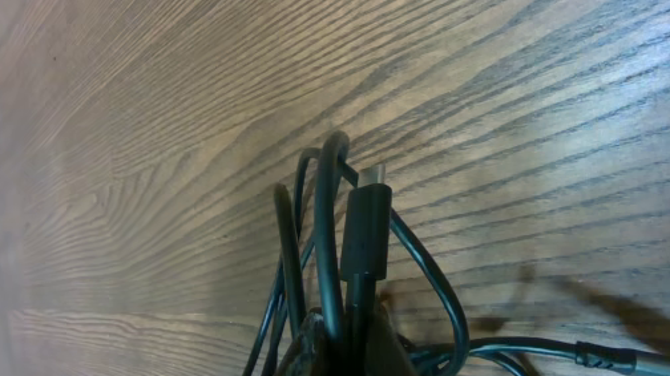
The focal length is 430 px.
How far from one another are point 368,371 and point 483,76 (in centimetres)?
13.2

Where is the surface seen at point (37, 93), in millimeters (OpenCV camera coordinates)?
(-359, -115, 538)

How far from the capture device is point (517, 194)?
16.1 centimetres

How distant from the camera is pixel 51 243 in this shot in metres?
0.557

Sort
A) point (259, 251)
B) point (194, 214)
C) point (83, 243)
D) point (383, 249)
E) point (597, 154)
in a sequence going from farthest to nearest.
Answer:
1. point (83, 243)
2. point (194, 214)
3. point (259, 251)
4. point (597, 154)
5. point (383, 249)

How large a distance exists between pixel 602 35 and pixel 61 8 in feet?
1.676

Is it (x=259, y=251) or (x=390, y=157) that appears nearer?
(x=390, y=157)

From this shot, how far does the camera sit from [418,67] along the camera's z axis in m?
0.183

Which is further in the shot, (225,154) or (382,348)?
(225,154)

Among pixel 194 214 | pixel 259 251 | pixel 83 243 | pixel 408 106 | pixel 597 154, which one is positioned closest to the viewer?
pixel 597 154

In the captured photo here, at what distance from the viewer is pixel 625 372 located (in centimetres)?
13.9

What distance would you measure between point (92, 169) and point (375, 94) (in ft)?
1.170

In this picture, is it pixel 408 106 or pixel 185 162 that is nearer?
pixel 408 106

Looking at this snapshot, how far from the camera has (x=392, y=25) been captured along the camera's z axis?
0.190 metres

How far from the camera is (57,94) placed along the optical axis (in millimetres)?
491

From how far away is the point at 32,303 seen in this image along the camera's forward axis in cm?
64.8

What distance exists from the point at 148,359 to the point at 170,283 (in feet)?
0.312

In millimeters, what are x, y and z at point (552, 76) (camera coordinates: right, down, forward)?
(77, -40, 148)

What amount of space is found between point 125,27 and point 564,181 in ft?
1.176

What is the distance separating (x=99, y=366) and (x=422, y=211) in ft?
1.496

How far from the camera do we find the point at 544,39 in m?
0.148

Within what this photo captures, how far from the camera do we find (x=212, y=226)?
30.5 cm

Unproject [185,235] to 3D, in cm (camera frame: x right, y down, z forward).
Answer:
(-11.2, 3.6, 33.2)
